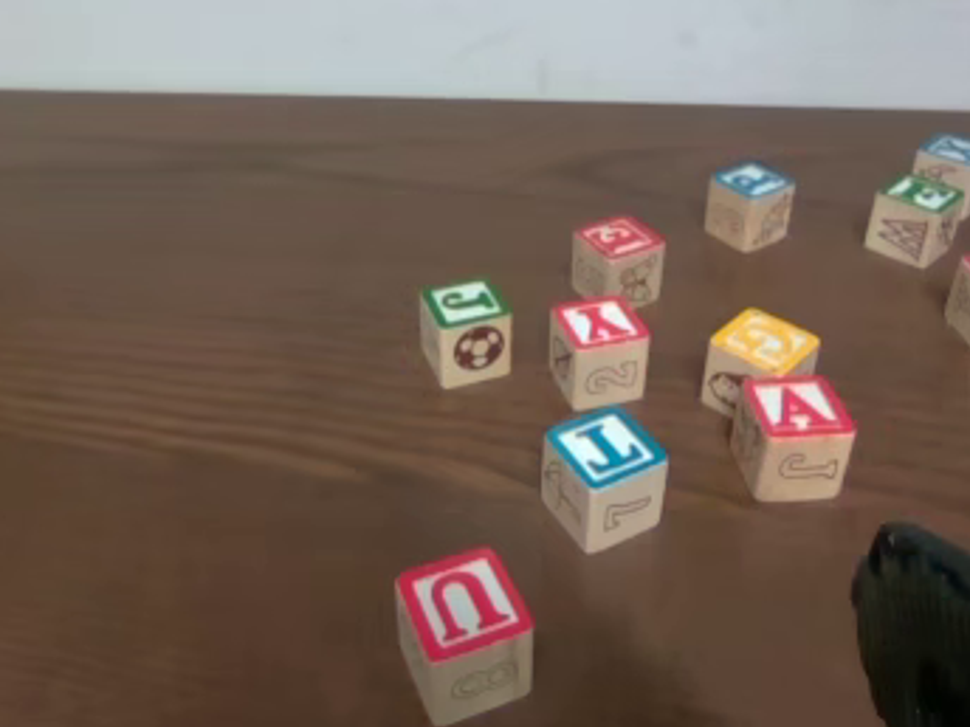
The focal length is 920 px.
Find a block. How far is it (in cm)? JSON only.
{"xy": [461, 607], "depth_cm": 25.0}
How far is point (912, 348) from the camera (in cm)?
37.7
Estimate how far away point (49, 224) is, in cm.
50.9
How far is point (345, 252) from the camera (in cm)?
46.5
